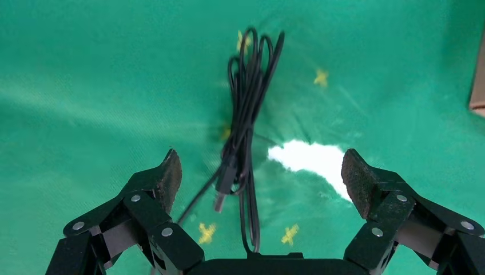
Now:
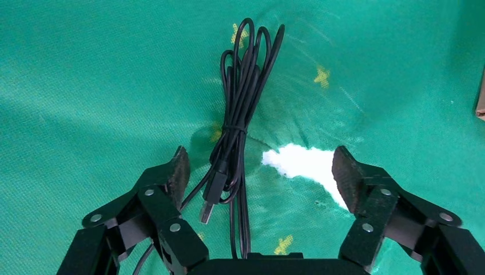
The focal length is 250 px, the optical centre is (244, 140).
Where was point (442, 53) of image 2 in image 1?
[434, 52]
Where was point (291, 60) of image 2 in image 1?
[292, 63]
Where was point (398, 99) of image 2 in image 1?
[393, 96]
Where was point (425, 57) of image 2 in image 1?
[417, 56]
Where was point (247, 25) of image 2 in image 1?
[251, 33]
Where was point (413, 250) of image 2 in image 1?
on the gripper
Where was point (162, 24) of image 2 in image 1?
[175, 35]
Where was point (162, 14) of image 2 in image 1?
[175, 26]
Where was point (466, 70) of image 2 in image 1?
[458, 68]
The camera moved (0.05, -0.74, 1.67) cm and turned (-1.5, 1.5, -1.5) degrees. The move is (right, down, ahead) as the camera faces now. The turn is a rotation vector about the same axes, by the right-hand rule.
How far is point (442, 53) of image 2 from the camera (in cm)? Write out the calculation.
In image 1: (434, 52)
Lens distortion: small
Without the rotation = (434, 52) rotated by (1.5, -1.5, 1.5) degrees = (428, 51)
Parallax in x = 428 − 442 = -14 px
Pixels from centre = 428 − 244 = 184 px
Depth = (focal length × move right − pixels from centre × move ahead) ÷ parallax = (250 × 0.05 − 184 × 1.67) ÷ (-14) = (12.5 − 307.28) ÷ (-14) = -294.78 ÷ (-14) = 21.1 cm
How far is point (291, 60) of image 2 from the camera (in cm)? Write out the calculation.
In image 1: (292, 63)
Lens distortion: small
Without the rotation = (292, 63) rotated by (1.5, -1.5, 1.5) degrees = (288, 57)
Parallax in x = 288 − 291 = -3 px, too small to triangulate
Estimated depth ≈ 17.8 cm
